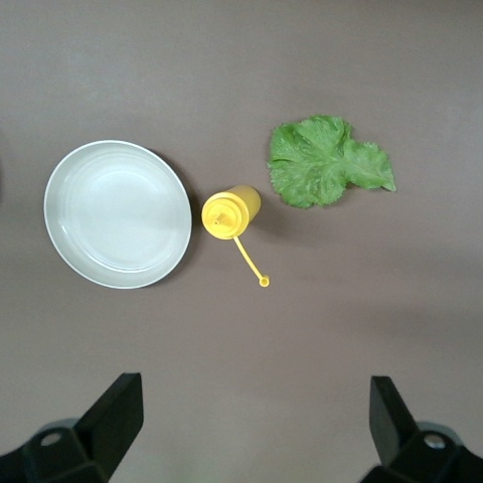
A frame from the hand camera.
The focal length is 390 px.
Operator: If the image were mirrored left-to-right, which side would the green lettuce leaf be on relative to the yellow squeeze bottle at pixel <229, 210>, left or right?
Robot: Left.
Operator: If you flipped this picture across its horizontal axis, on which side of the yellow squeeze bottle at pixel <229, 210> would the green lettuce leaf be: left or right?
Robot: Right.
